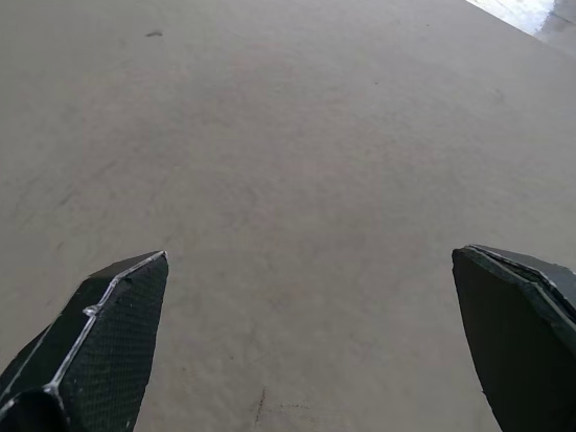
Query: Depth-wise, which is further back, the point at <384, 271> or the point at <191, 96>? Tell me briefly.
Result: The point at <191, 96> is the more distant one.
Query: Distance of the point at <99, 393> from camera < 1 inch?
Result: Nope
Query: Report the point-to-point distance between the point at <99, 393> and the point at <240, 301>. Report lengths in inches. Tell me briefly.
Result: About 3.5 inches, straight-line.
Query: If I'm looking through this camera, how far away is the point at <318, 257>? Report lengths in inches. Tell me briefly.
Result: Its depth is about 6.5 inches.
